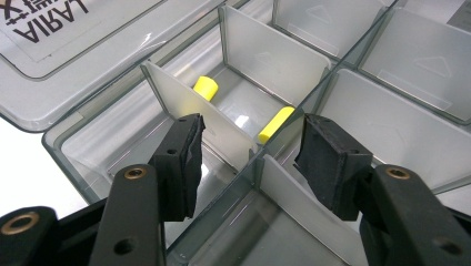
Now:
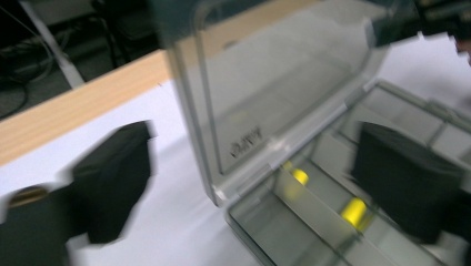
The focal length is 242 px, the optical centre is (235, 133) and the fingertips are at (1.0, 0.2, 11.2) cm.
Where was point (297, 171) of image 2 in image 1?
[200, 78]
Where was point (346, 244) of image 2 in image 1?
[251, 169]
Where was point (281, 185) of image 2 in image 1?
[170, 100]
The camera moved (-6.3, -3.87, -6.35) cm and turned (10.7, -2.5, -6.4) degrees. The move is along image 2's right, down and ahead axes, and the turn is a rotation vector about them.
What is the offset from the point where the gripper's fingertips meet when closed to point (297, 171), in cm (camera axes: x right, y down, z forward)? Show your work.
Match in image 1: (200, 78)
Lens distortion: small
Corrected for the turn = (200, 78) rotated by (-10.7, 2.5, 6.4) degrees = (215, 121)
Parallax in x = 215 - 297 = -82 px
Pixels from centre = 215 - 235 = -20 px
Depth = (focal length * move right - pixels from centre * move ahead) / parallax = (242 * (-6.3) - (-20) * (-6.35)) / (-82) = (-1524.6 - 127) / (-82) = -1651.6 / (-82) = 20.1 cm
Right of the camera = (x - centre x) * depth / focal length = (297 - 235) * 20.1 / 242 = 5.1 cm
Down from the camera = (y - centre y) * depth / focal length = (171 - 133) * 20.1 / 242 = 3.2 cm
From the fingertips = (right, down, depth) - fingertips = (5.1, 3.2, 20.1) - (1.0, 0.2, 11.2) = (4.1, 3.0, 8.9) cm
Would the fingertips close on that exact spot? no
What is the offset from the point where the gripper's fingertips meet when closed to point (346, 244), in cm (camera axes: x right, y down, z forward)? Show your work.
Match in image 1: (251, 169)
Lens distortion: small
Corrected for the turn = (251, 169) rotated by (-10.7, 2.5, 6.4) degrees = (256, 220)
Parallax in x = 256 - 346 = -90 px
Pixels from centre = 256 - 235 = 21 px
Depth = (focal length * move right - pixels from centre * move ahead) / parallax = (242 * (-6.3) - 21 * (-6.35)) / (-90) = (-1524.6 - (-133.35)) / (-90) = -1391.25 / (-90) = 15.5 cm
Right of the camera = (x - centre x) * depth / focal length = (346 - 235) * 15.5 / 242 = 7.1 cm
Down from the camera = (y - centre y) * depth / focal length = (244 - 133) * 15.5 / 242 = 7.1 cm
From the fingertips = (right, down, depth) - fingertips = (7.1, 7.1, 15.5) - (1.0, 0.2, 11.2) = (6.1, 6.9, 4.3) cm
Would the fingertips close on that exact spot? no
